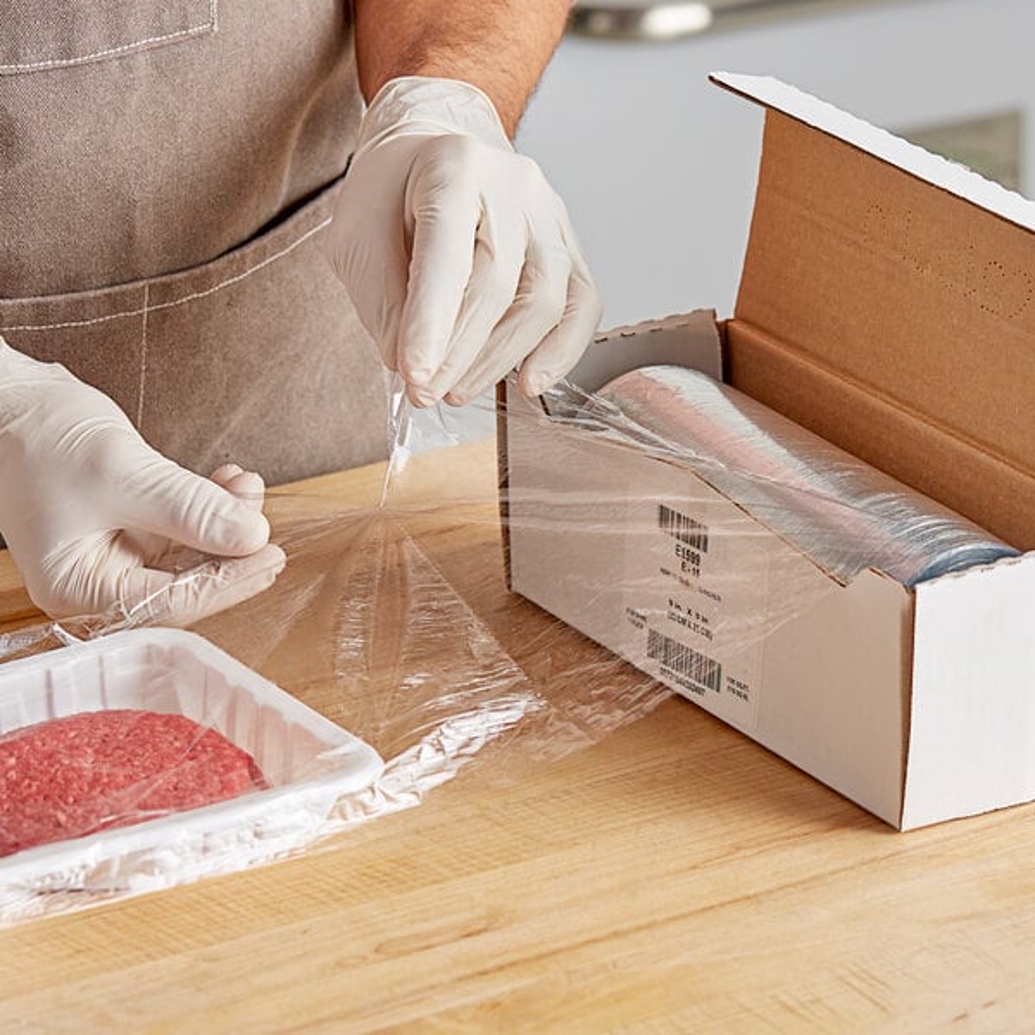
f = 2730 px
Q: At what distance from the camera does the plastic wrap roll appear?
A: Roughly 114.0 cm from the viewpoint.
Q: What does the white latex glove located at (457, 247) measure across?
A: 10.2 cm
Q: Where along the depth axis is the barcode located at (683, 661), counting from the camera?
A: 114.9 cm from the camera.
